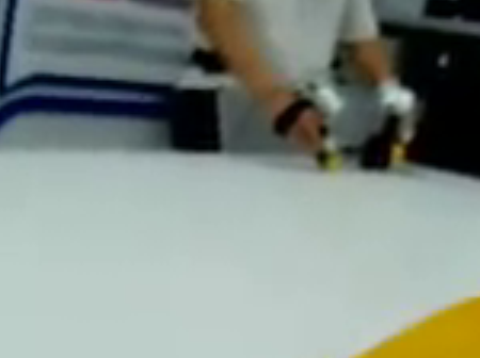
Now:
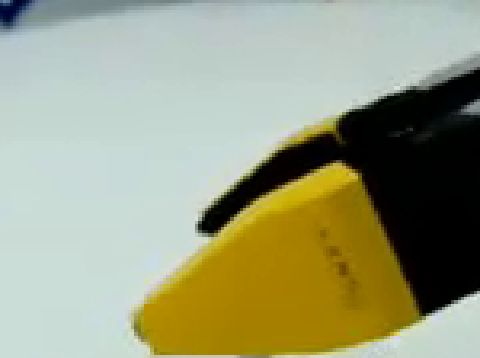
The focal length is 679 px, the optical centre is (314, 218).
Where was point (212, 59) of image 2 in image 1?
[186, 217]
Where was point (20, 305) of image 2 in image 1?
out of view
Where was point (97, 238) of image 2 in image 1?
out of view
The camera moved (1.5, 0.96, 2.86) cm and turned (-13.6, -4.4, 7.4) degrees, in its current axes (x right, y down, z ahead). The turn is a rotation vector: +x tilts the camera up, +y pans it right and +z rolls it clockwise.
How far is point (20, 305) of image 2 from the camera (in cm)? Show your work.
In image 1: out of view, so can't triangulate
Estimated depth ≈ 30.6 cm
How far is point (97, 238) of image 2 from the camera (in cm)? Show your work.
In image 1: out of view, so can't triangulate
Estimated depth ≈ 37.0 cm
